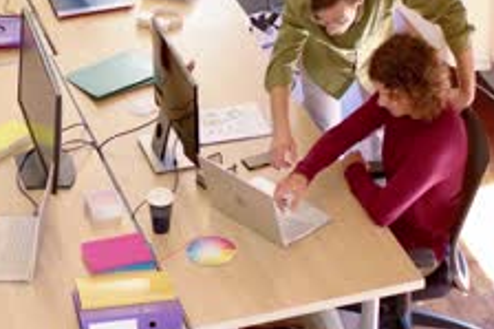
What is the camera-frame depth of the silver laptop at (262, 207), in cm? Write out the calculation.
Edge pixels: (200, 157), (322, 227)
Real size parallel to the image plane ≈ 37.6 cm
Size in pixels = √((322 - 200)² + (227 - 157)²) = 141 px
Focal length ≈ 1680 px
Depth = focal length · real size / size in pixels = 1680 · 37.6 / 141 = 448.0 cm
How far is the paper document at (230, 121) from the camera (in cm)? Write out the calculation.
Edge pixels: (199, 131), (268, 120)
Real size parallel to the image plane ≈ 20.9 cm
Size in pixels = √((268 - 199)² + (131 - 120)²) = 70 px
Depth = focal length · real size / size in pixels = 1680 · 20.9 / 70 = 501.6 cm
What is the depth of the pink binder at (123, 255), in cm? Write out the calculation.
Edge pixels: (82, 259), (152, 249)
Real size parallel to the image plane ≈ 19.0 cm
Size in pixels = √((152 - 82)² + (259 - 249)²) = 71 px
Depth = focal length · real size / size in pixels = 1680 · 19.0 / 71 = 449.6 cm
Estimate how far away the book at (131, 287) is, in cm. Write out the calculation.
Edge pixels: (75, 295), (173, 284)
Real size parallel to the image plane ≈ 25.1 cm
Size in pixels = √((173 - 75)² + (295 - 284)²) = 99 px
Depth = focal length · real size / size in pixels = 1680 · 25.1 / 99 = 425.9 cm
